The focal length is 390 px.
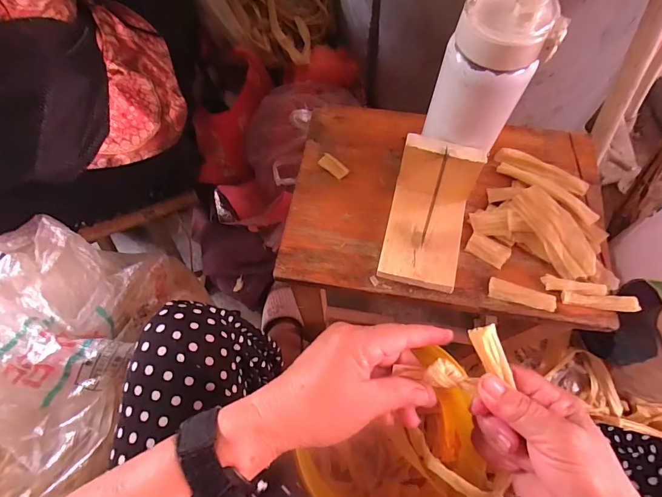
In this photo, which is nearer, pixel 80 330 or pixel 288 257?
pixel 288 257

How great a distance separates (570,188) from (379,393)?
1.078 ft

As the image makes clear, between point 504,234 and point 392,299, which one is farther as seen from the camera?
point 392,299

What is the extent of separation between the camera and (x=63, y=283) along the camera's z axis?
0.543m

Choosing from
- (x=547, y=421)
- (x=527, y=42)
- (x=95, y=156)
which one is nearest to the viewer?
(x=547, y=421)

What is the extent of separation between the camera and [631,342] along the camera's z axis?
606 millimetres

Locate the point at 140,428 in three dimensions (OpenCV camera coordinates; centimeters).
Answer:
(-15.3, 14.4, 31.4)

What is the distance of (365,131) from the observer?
0.473 m

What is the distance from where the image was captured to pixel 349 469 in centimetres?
59.8

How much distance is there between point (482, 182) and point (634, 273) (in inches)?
12.00

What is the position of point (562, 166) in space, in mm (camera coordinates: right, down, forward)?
(265, -93, 447)

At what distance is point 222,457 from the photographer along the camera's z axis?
23.5cm

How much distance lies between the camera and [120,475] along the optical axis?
0.786 ft

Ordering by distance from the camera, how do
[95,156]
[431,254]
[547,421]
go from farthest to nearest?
[95,156] → [431,254] → [547,421]

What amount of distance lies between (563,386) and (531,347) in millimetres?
78

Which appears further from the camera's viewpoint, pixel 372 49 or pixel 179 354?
pixel 372 49

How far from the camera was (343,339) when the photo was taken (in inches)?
10.33

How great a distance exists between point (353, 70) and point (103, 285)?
0.592m

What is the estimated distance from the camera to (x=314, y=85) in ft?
2.407

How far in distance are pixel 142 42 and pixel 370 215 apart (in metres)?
0.438

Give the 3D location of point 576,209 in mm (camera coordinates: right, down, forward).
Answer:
(260, -41, 413)

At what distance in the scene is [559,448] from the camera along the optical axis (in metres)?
0.234

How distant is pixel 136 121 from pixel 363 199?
0.330 m
